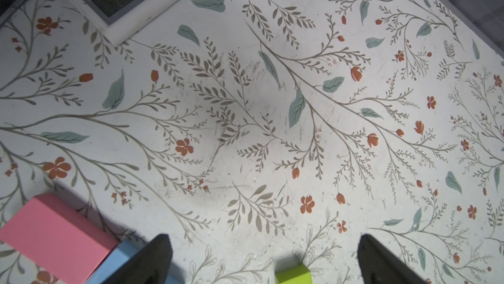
On the image's horizontal axis, does the pink block at pixel column 47, row 230 fall left or right of the lime green block at pixel column 294, row 280?
=> left
Which way does the lime green block at pixel column 294, row 280 have to go in the picture to reach the pink block at pixel column 47, row 230? Up or down?
=> up
Does a 2 inches forward stroke of the gripper carry the fingertips past the lime green block at pixel column 294, row 280?
=> yes
